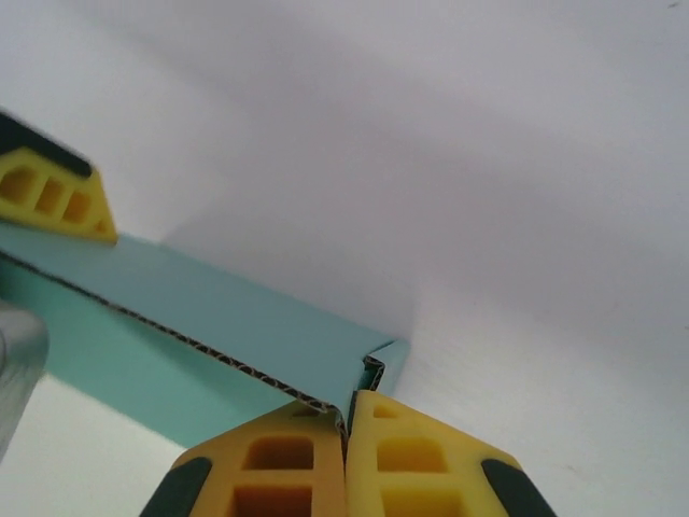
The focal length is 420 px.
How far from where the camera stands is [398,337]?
0.671 ft

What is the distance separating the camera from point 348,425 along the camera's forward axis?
7.6 cm

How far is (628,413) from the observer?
7.09 inches

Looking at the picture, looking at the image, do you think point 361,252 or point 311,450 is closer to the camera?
point 311,450

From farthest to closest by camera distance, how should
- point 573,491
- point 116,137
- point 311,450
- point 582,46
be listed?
1. point 116,137
2. point 582,46
3. point 573,491
4. point 311,450

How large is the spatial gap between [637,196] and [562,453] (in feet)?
0.40

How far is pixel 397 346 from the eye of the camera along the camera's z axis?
19.6cm

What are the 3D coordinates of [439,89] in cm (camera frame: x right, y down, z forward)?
(4.9, -8.8, 21.9)

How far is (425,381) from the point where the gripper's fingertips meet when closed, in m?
0.11

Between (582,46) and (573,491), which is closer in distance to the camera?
(573,491)

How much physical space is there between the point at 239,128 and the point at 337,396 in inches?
7.70

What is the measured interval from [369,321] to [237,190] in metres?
0.10

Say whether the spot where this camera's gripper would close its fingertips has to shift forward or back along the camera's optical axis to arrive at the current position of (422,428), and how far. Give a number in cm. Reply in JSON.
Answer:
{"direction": "back", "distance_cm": 2.0}

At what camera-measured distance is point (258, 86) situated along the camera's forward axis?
0.790ft

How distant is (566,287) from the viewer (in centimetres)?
19.3

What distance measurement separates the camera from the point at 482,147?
210mm

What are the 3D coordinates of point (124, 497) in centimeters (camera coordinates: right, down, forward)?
(-11.7, 12.6, 22.0)

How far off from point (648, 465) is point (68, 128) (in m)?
0.36

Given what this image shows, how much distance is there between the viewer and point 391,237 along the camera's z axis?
0.21 meters

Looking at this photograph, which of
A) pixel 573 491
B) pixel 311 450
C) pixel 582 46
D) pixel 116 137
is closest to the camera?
pixel 311 450

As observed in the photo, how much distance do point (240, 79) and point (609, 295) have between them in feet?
0.74

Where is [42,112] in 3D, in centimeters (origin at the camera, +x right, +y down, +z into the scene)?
(-19.9, -9.5, 27.2)

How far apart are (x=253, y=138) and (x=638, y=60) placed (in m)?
0.20

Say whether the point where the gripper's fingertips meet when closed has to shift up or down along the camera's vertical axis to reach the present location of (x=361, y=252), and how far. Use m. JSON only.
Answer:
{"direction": "up", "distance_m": 0.038}

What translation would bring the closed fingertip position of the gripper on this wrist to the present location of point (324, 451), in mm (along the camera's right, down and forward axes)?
(-5, -4, -26)

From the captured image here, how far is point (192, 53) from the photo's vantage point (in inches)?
9.99
